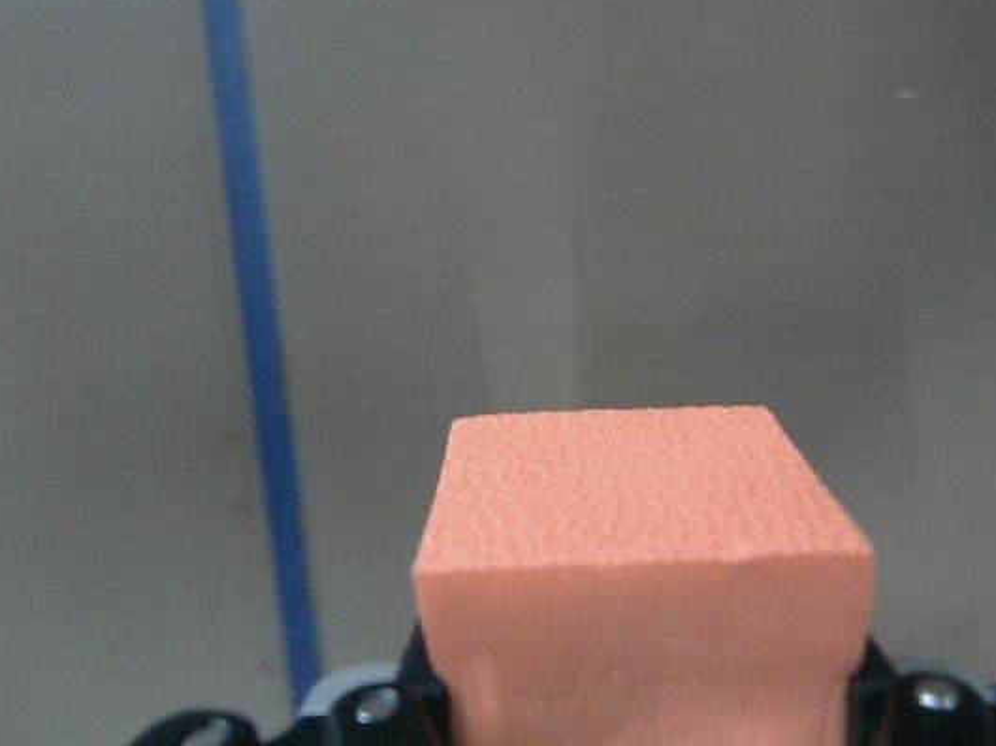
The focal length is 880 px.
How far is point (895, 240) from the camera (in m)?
0.23
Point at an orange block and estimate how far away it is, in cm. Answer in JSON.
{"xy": [642, 577], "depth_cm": 12.2}
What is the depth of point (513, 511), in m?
0.14
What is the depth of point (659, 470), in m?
0.15
